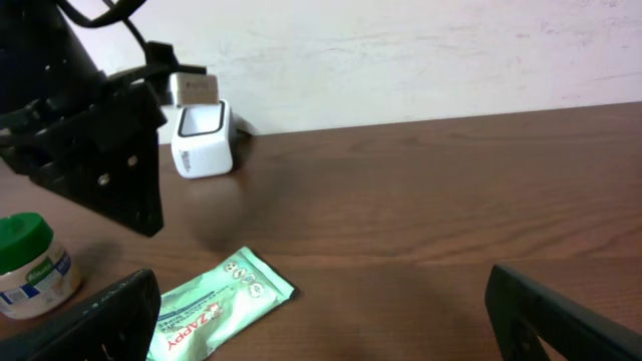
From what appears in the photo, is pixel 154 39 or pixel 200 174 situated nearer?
pixel 200 174

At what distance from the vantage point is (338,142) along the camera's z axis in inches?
22.05

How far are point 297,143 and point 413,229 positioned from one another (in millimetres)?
288

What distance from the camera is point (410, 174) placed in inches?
17.54

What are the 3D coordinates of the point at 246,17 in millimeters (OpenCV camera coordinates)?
(-115, -258, 517)

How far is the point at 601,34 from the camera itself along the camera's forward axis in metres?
0.51

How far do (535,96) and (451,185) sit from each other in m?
0.30

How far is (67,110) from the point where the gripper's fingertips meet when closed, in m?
0.17

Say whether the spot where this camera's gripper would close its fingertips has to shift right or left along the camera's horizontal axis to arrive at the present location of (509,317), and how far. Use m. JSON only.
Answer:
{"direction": "right", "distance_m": 0.051}

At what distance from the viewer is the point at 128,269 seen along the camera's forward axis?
353 millimetres

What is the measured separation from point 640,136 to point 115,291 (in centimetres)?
64.1

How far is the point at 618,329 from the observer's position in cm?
6.1

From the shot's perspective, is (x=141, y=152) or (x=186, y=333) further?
(x=186, y=333)

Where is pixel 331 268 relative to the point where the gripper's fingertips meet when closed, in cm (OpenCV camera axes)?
(1.3, 5.3, 22.5)

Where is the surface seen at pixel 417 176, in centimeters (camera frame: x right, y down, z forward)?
(13.4, -0.3, 43.9)

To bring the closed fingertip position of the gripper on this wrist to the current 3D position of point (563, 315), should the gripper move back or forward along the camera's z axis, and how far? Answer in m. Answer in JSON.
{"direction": "back", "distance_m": 0.027}

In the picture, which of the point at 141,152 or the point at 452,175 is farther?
the point at 452,175

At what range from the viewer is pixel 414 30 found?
0.51 meters

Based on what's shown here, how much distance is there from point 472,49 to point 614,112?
259 mm

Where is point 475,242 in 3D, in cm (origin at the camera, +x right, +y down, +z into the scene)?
(15.9, 6.3, 32.6)

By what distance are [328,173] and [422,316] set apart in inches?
9.94

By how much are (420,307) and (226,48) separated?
489 mm

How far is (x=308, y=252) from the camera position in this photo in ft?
1.12

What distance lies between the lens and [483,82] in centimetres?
55.2

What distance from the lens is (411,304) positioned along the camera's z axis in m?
0.27

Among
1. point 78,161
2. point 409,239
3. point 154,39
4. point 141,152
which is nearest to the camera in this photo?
point 78,161

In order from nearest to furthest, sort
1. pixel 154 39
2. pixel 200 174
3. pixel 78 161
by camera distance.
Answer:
pixel 78 161 → pixel 200 174 → pixel 154 39
